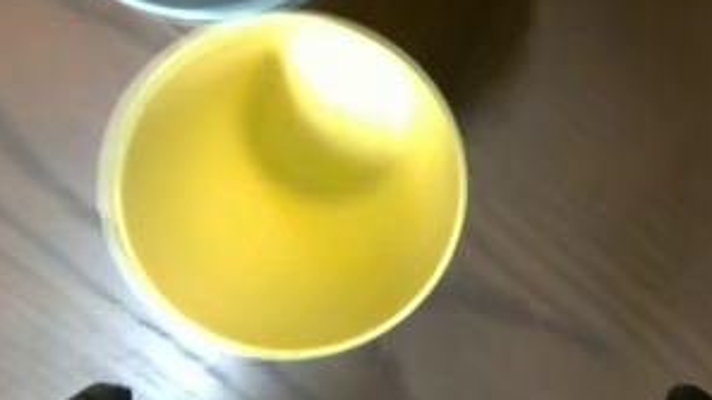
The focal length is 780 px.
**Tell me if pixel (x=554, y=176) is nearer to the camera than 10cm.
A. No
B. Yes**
A. No

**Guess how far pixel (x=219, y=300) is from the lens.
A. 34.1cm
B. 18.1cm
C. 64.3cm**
B. 18.1cm

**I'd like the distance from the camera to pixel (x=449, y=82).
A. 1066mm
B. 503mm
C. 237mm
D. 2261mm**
C. 237mm

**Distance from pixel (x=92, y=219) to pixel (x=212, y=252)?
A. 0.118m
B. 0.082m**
B. 0.082m

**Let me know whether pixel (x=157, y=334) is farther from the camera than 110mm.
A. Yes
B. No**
A. Yes

